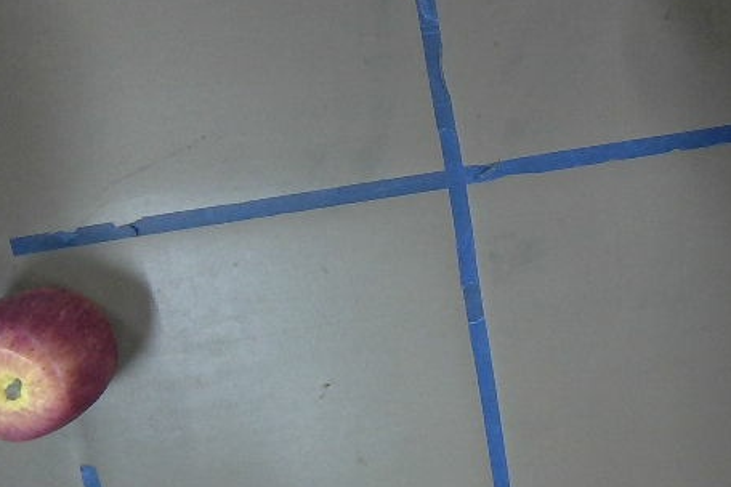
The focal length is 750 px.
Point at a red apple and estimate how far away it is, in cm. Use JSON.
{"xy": [36, 354], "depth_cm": 36.5}
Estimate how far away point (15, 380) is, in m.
0.365
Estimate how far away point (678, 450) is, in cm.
45.7
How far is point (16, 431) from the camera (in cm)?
37.3
